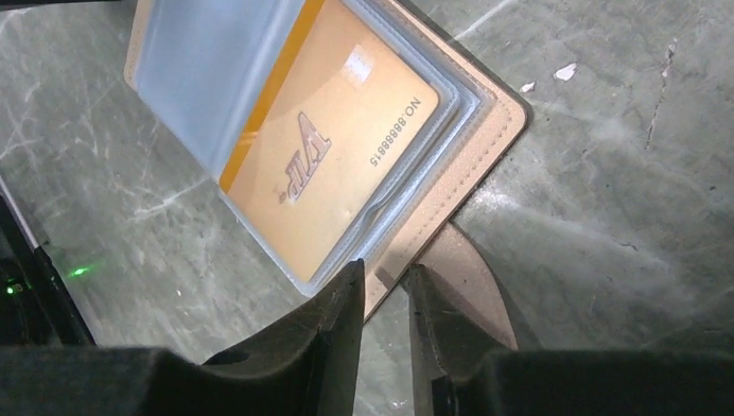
nearer the camera? the surface at (441,405) or the surface at (150,20)
a. the surface at (150,20) b. the surface at (441,405)
Answer: b
Range to the surface at (299,192)?
a. 6.5 inches b. 12.6 inches
Answer: a
What depth would a depth sensor at the camera report for the surface at (141,326)?
a. 7.7 inches b. 10.8 inches c. 15.3 inches d. 5.4 inches
Answer: b
what is distance of the surface at (529,276) to the camera
a. 45.3 inches b. 10.6 inches c. 5.1 inches d. 21.9 inches
Answer: c
Straight-line distance, the surface at (529,276) to the surface at (299,192)?
a. 3.3 inches b. 1.9 inches
Answer: a
The surface at (639,220) — depth?
a. 6.4 inches b. 4.3 inches c. 2.9 inches
Answer: b
I want to know how far the surface at (150,20) is from the surface at (639,220).
a. 7.8 inches b. 11.9 inches c. 5.1 inches
Answer: a
Please tell me the depth of the surface at (49,196) as seen from the camera.
a. 12.3 inches b. 5.8 inches c. 2.7 inches d. 1.3 inches
Answer: a
